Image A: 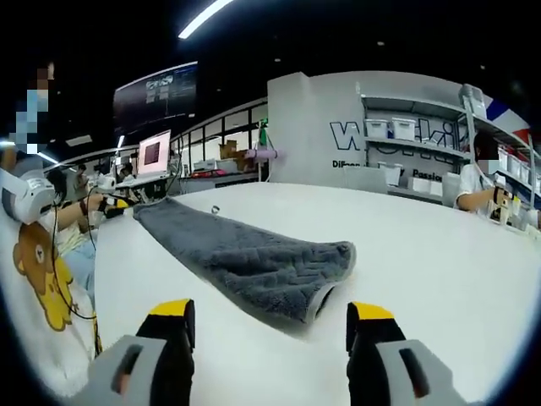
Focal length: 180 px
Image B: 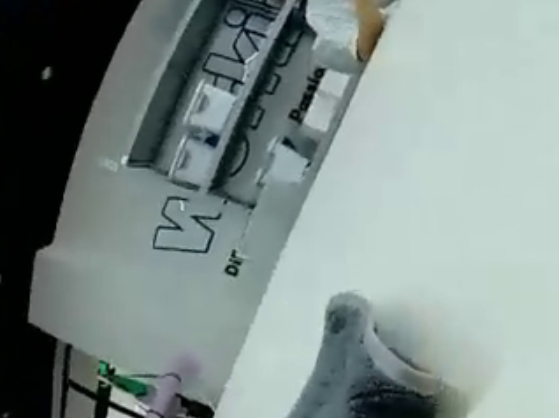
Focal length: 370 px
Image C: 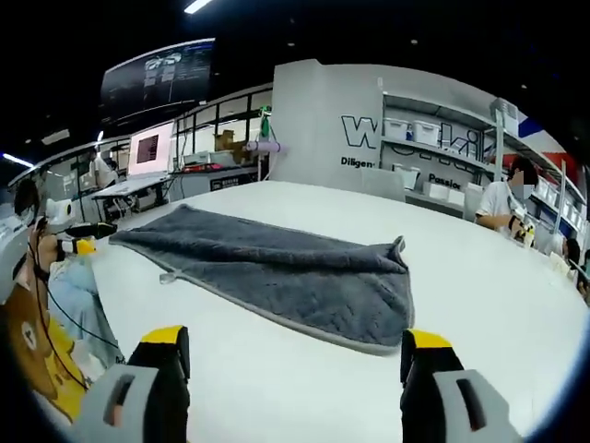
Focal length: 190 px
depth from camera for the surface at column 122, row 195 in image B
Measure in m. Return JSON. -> {"result_m": 2.56}
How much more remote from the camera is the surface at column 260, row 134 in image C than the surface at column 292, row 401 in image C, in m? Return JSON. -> {"result_m": 2.15}
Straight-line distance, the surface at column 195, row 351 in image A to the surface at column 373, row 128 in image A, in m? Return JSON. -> {"result_m": 2.29}
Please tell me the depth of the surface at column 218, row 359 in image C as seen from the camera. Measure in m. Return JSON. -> {"result_m": 0.16}
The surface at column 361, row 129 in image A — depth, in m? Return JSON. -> {"result_m": 2.13}
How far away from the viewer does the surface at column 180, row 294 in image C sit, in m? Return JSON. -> {"result_m": 0.24}
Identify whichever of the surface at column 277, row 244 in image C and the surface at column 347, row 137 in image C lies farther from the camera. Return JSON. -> {"result": "surface at column 347, row 137 in image C"}
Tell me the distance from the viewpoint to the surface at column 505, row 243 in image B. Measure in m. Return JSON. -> {"result_m": 0.15}
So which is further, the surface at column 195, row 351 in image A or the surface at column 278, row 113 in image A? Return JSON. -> {"result": "surface at column 278, row 113 in image A"}
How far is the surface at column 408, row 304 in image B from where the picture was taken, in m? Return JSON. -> {"result_m": 0.23}
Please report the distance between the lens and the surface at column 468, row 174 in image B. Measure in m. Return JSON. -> {"result_m": 0.22}
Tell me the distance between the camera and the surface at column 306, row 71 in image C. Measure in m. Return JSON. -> {"result_m": 2.05}
